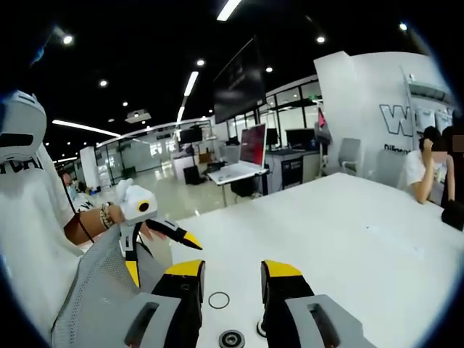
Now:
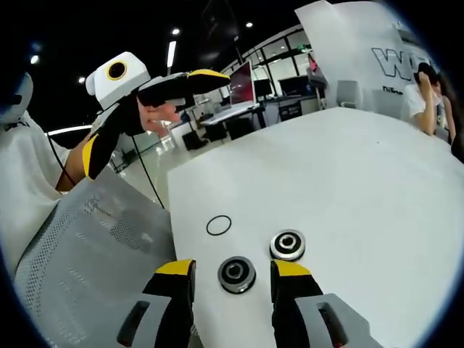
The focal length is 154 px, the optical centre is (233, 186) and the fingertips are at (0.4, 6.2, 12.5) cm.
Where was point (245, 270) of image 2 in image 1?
[238, 340]
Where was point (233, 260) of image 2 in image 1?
[230, 332]
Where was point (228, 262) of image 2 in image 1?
[226, 333]
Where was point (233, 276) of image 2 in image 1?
[230, 342]
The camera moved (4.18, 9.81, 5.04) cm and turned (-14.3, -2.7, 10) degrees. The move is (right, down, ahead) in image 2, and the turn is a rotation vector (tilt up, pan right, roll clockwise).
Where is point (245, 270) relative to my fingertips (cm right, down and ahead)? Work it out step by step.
Match in image 1: (238, 340)
Lens distortion: too large to triangulate
Depth by eye ≈ 14.7 cm
Right of the camera ≈ 1.3 cm
Down from the camera ≈ 9.1 cm
From the fingertips = (right, down, depth) − fingertips = (1.3, 9.1, 14.7) − (0.4, 6.2, 12.5) = (0.9, 2.9, 2.2) cm
Would closing now pinch that exact spot? no
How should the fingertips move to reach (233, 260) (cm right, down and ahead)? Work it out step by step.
Match in image 1: (230, 332)
Lens distortion: too large to triangulate
Depth by eye ≈ 16.2 cm
Right of the camera ≈ -0.1 cm
Down from the camera ≈ 8.6 cm
From the fingertips = (right, down, depth) − fingertips = (-0.1, 8.6, 16.2) − (0.4, 6.2, 12.5) = (-0.5, 2.4, 3.7) cm
Would closing now pinch that exact spot? no
